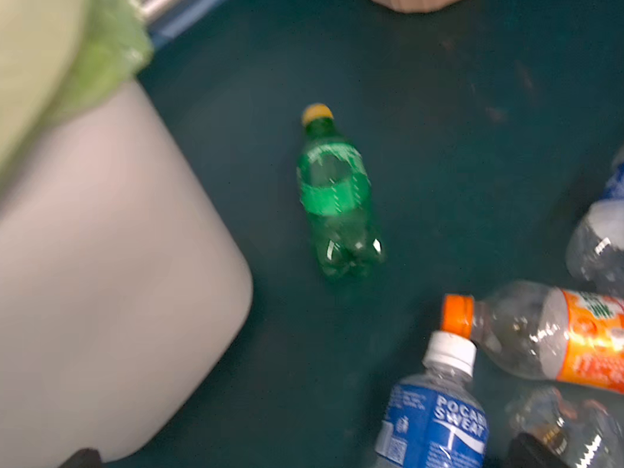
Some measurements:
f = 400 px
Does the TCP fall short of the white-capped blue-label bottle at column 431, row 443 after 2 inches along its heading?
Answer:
Yes.
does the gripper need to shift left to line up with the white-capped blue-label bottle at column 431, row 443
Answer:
No.
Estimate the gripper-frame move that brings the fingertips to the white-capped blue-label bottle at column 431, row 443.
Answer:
Right: 3.3 inches, down: 4.9 inches, forward: 3.8 inches.
